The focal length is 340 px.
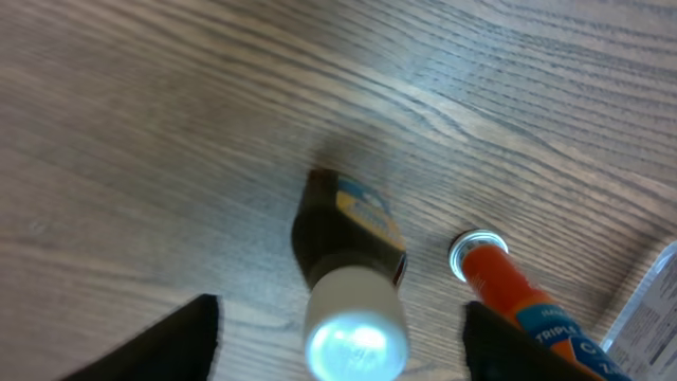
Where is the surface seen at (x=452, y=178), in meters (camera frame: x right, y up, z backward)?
(0.062, 0.008, -0.192)

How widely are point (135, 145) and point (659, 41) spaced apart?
10.83 inches

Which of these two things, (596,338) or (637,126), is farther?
(596,338)

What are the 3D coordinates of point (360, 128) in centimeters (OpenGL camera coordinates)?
(1.0, 3.4, -18.3)

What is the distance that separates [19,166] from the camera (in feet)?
0.619

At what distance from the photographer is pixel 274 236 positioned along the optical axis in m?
0.203

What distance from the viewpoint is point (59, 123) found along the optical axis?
0.595 ft

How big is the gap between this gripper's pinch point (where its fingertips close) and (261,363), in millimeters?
170

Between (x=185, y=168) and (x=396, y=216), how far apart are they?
12.1cm

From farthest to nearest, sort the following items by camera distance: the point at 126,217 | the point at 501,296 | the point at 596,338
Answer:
1. the point at 596,338
2. the point at 126,217
3. the point at 501,296

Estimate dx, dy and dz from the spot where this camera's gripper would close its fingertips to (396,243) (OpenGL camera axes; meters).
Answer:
(0.023, 0.013, -0.041)

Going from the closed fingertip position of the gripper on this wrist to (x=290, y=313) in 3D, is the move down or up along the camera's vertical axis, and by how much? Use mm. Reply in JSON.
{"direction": "down", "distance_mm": 45}

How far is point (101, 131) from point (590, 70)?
0.849ft

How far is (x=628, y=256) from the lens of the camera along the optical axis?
209 mm

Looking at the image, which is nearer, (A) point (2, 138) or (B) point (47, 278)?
(A) point (2, 138)

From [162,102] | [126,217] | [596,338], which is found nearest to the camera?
[162,102]

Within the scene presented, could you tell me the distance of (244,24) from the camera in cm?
16.7

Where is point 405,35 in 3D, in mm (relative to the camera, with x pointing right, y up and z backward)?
(32, 77, -168)

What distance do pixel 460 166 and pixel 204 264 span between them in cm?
16.1

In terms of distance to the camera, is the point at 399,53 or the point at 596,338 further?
the point at 596,338

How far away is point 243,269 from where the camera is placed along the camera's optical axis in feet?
0.689

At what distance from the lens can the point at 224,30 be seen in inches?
6.59

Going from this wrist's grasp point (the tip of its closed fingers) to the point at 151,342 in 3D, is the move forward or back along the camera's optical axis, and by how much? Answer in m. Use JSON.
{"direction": "back", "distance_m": 0.030}

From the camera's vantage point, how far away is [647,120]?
182 millimetres

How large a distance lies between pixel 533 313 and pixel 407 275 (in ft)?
0.267

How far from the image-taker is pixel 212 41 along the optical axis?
16.9 centimetres

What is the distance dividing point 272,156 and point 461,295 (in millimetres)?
146
